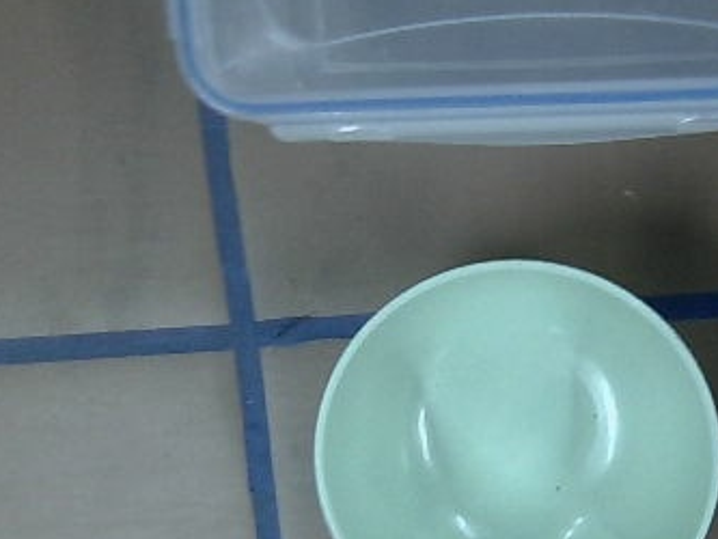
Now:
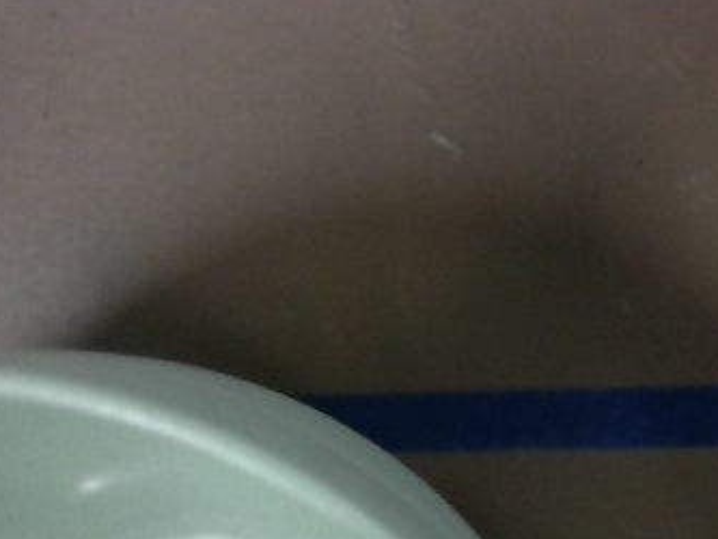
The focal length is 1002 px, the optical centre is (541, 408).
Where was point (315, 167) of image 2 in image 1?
[577, 205]
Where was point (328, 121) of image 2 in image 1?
[583, 187]
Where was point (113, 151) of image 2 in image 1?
[493, 201]
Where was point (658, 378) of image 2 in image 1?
[715, 287]
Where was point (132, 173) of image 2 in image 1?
[501, 209]
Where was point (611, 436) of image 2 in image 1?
[695, 313]
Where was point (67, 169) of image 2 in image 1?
[473, 208]
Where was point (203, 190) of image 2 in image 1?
[530, 215]
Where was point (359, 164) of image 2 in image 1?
[595, 204]
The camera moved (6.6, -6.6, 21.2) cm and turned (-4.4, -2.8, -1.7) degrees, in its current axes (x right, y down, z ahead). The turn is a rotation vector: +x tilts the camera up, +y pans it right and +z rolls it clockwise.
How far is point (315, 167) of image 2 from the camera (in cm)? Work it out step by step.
Same point in image 1: (577, 205)
Lens distortion: small
With the camera's turn undone = (577, 205) rotated by (4.4, 2.8, 1.7) degrees = (635, 125)
Parallax in x = 635 - 315 = 320 px
Pixels from centre = 635 - 541 = 94 px
Depth = (focal length * move right - pixels from centre * move ahead) / parallax = (1002 * 6.6 - 94 * 21.2) / 320 = (6613.2 - 1992.8) / 320 = 4620.4 / 320 = 14.4 cm
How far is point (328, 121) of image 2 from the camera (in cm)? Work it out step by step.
Same point in image 1: (583, 187)
Lens distortion: small
With the camera's turn undone = (583, 187) rotated by (4.4, 2.8, 1.7) degrees = (641, 106)
Parallax in x = 641 - 328 = 313 px
Pixels from centre = 641 - 541 = 100 px
Depth = (focal length * move right - pixels from centre * move ahead) / parallax = (1002 * 6.6 - 100 * 21.2) / 313 = (6613.2 - 2120) / 313 = 4493.2 / 313 = 14.4 cm
